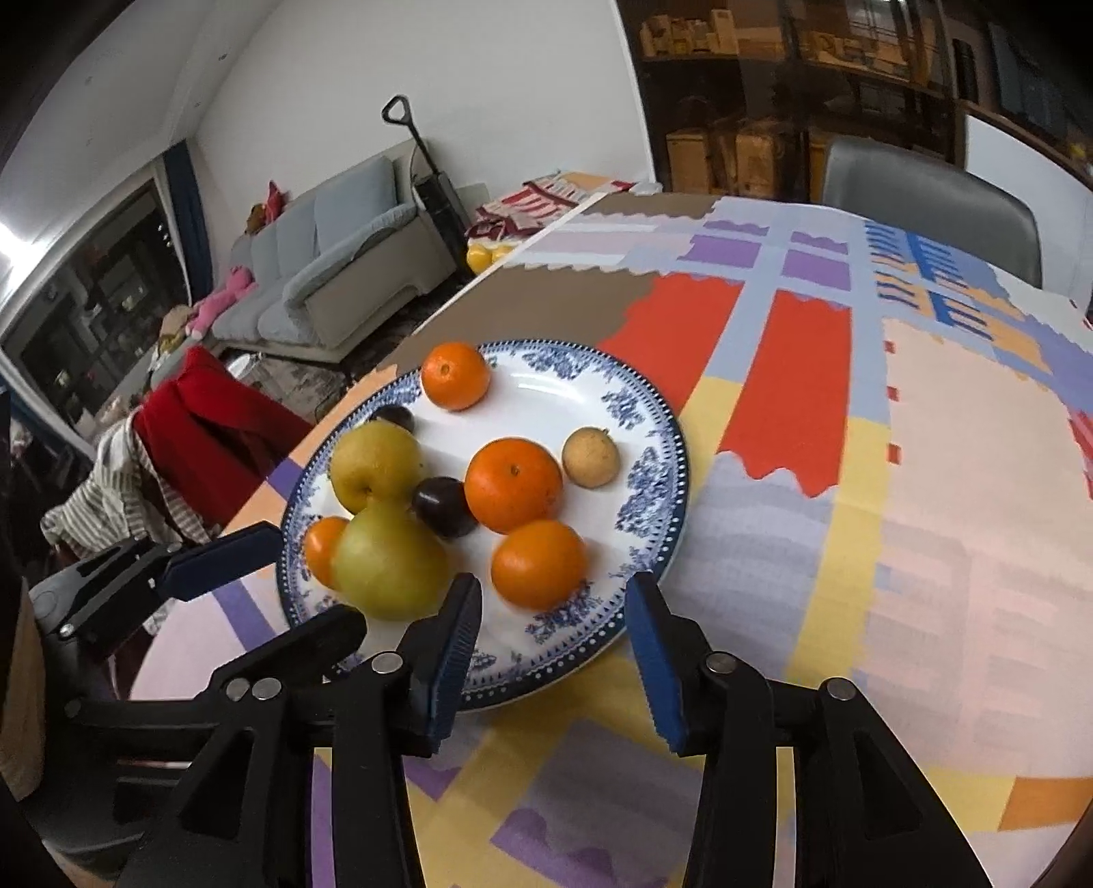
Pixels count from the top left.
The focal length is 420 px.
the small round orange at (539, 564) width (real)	3.5 centimetres
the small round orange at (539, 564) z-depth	14.4 centimetres
